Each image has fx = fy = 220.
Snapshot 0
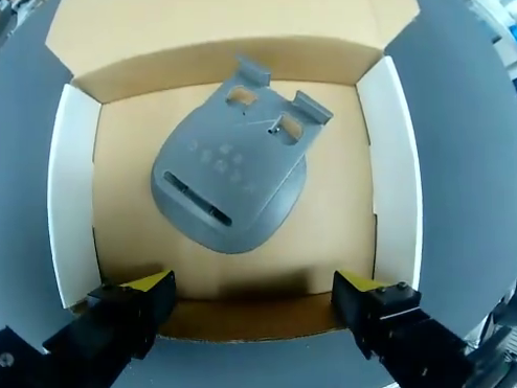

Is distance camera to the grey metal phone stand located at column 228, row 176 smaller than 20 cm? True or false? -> True.
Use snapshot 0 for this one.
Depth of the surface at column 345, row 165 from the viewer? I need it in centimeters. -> 13.2 cm.
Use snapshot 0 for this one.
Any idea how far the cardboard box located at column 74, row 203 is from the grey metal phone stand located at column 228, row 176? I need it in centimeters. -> 10.4 cm.
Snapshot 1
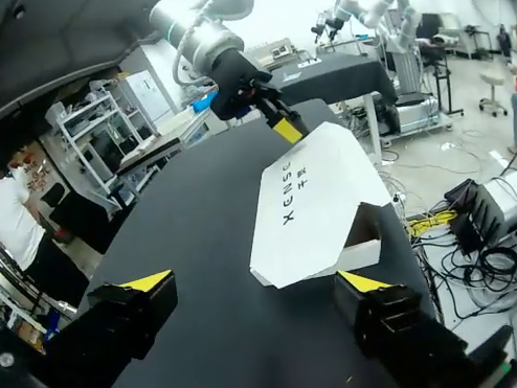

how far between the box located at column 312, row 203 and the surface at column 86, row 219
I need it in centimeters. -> 198.2 cm.
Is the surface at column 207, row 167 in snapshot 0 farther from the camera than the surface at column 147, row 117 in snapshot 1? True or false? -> False.
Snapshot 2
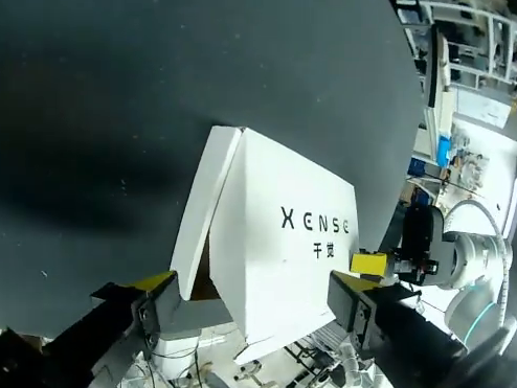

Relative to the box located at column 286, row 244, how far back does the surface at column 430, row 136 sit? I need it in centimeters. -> 103.8 cm.
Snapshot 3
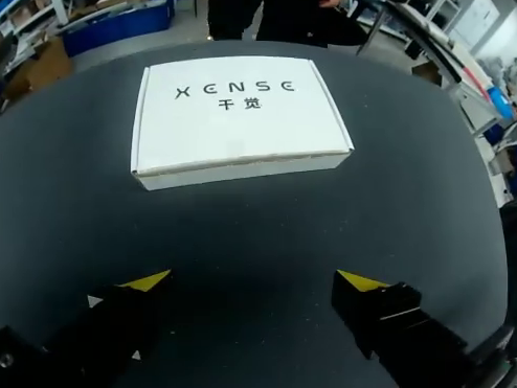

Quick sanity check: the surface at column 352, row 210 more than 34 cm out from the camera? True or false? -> False.
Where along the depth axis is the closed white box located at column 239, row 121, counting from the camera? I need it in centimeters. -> 17.8 cm.
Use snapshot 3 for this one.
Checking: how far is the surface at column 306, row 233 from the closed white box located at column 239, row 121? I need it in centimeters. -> 12.0 cm.
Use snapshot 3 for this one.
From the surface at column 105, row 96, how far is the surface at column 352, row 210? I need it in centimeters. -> 34.8 cm.
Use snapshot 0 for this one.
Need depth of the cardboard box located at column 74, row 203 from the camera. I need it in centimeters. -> 10.6 cm.
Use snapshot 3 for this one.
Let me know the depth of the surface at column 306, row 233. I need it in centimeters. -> 20.7 cm.
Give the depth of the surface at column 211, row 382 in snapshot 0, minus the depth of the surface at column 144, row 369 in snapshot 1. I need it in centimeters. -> -8.4 cm.
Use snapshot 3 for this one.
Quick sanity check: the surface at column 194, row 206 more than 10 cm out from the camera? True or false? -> True.
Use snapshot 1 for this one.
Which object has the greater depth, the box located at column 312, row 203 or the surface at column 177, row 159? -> The surface at column 177, row 159.
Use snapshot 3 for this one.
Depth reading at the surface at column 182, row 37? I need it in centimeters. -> 138.0 cm.
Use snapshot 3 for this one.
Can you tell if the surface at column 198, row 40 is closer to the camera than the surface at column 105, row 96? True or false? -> False.
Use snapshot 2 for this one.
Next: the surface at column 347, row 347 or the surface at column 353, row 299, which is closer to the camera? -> The surface at column 353, row 299.
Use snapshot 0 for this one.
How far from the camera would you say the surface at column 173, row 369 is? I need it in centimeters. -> 12.0 cm.
